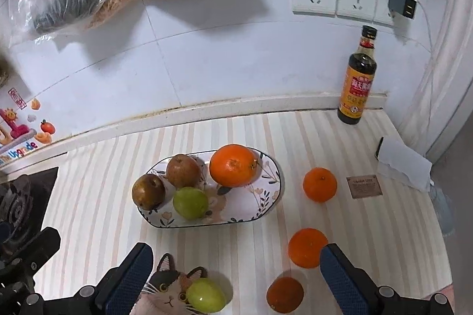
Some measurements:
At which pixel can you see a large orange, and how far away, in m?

[234, 164], 0.353m

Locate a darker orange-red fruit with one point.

[285, 294]

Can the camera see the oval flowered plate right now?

yep

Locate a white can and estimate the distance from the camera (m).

not in this picture

